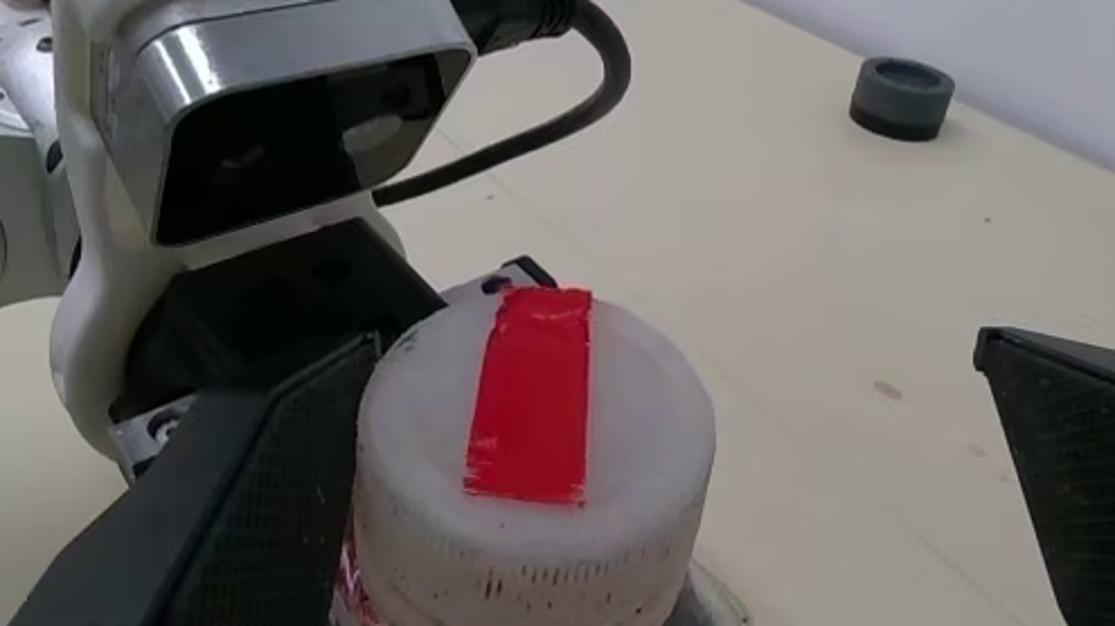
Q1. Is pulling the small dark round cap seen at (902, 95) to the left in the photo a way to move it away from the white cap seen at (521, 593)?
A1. No

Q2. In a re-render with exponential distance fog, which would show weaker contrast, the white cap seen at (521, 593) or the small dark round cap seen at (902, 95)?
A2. The small dark round cap

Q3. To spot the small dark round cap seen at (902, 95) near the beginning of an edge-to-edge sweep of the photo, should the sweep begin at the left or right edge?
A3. Right

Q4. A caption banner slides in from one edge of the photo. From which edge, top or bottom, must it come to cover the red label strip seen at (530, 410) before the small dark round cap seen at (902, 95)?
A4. Bottom

